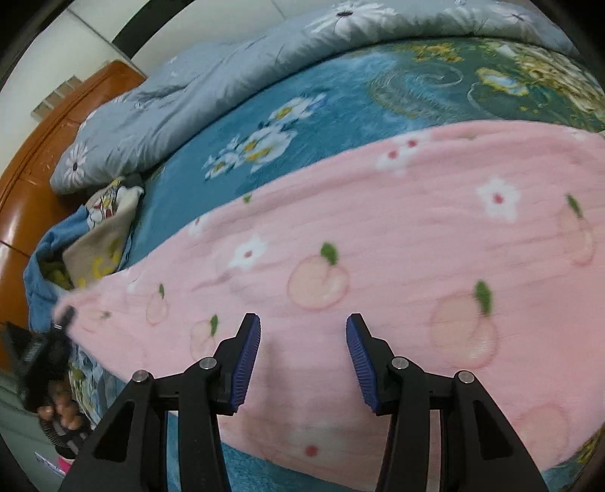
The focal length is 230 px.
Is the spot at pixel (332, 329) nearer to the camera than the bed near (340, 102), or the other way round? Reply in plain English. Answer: That's the spot at pixel (332, 329).
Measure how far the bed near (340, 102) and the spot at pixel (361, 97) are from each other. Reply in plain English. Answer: 30 mm
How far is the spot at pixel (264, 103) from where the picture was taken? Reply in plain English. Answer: About 362 mm.
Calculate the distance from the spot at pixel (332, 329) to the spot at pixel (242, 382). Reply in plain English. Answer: Around 68 mm.
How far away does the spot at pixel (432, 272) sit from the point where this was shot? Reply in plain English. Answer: Looks like 116 mm.
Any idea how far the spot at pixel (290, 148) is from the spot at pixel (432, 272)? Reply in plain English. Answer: ~224 mm
